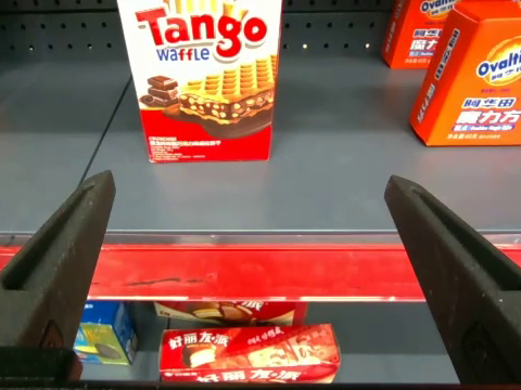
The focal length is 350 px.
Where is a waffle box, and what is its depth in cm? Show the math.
Position in the image: (200, 76)
Edges: (134, 81), (276, 81)
Span in the image = 276 − 134 = 142 px
Physical span ≈ 10.1 cm
Depth = focal length × physical span ÷ span in the image = 350 × 10.1 ÷ 142 = 24.9 cm
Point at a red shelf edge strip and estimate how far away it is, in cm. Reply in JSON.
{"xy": [240, 271], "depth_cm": 24.0}
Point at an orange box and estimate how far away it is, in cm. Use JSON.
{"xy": [495, 76], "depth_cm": 25.9}
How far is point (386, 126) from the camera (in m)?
0.328
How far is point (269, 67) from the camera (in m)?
0.245
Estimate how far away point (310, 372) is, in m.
0.483
